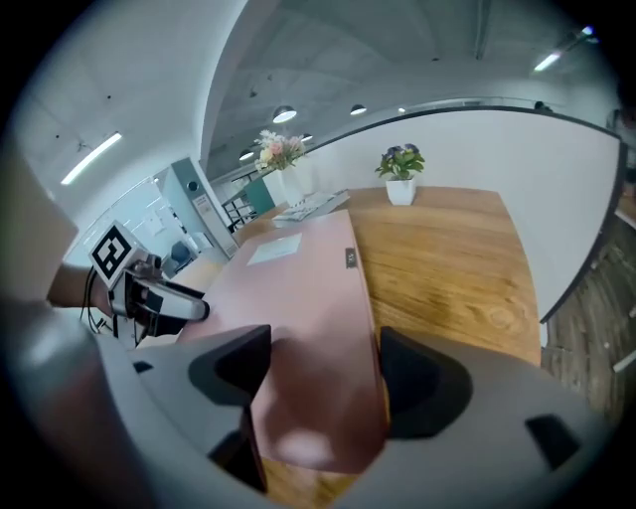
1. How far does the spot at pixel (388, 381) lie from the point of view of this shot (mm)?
62 millimetres
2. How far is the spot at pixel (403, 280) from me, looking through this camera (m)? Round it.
0.18 metres
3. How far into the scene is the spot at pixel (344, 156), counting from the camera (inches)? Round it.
22 inches
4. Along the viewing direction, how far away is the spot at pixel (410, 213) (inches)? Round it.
12 inches
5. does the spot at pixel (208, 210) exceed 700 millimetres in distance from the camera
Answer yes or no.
no
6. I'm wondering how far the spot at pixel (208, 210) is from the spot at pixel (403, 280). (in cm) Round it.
47 centimetres
